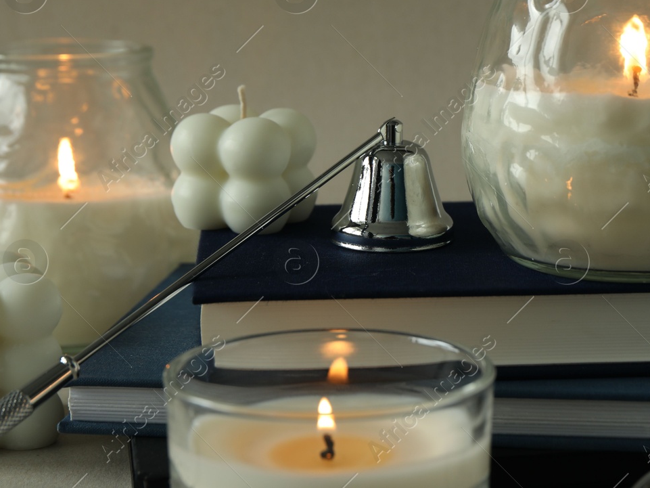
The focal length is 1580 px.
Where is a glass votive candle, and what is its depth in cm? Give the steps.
Location: (68, 174)
Edge pixels: (31, 40), (107, 325)
Apparent span = sqrt((107 - 31)^2 + (325 - 40)^2) = 295 px
Physical span: about 10.6 cm
Distance from the camera = focal length * physical span / apparent span = 1580 * 10.6 / 295 = 56.8 cm
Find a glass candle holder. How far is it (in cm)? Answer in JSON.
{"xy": [634, 92], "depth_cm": 43.6}
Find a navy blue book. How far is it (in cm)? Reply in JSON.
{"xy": [519, 406], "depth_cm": 43.2}
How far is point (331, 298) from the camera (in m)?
0.433
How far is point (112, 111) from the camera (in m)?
0.576
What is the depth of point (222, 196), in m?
0.512
